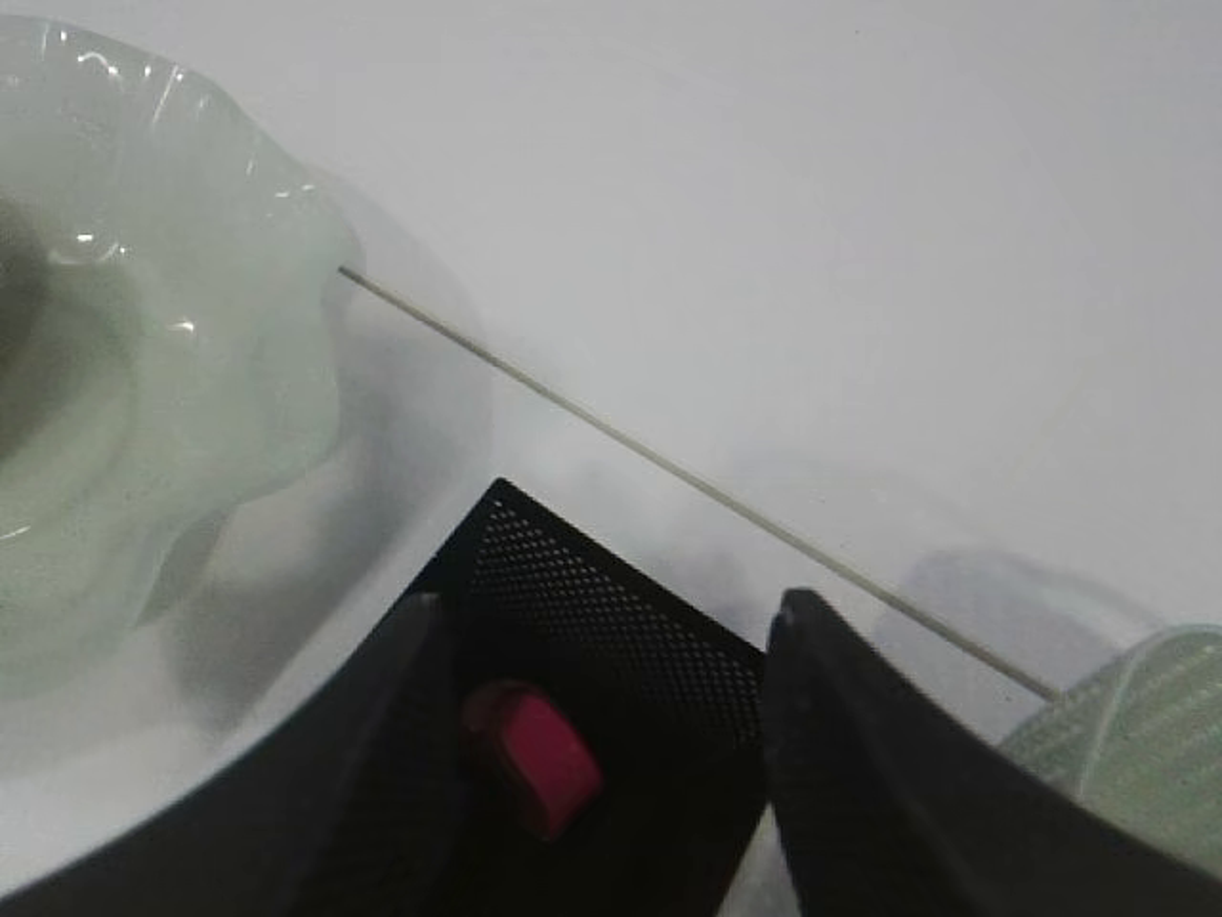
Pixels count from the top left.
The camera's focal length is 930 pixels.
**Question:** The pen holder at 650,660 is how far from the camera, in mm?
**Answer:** about 187 millimeters

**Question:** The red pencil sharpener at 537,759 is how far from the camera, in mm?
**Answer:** about 216 millimeters

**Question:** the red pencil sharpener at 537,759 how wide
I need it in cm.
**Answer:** about 2.0 centimeters

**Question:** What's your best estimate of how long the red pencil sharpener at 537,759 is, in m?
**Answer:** about 0.036 meters

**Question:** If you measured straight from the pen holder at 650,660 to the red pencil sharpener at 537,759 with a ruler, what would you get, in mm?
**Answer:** about 49 millimeters

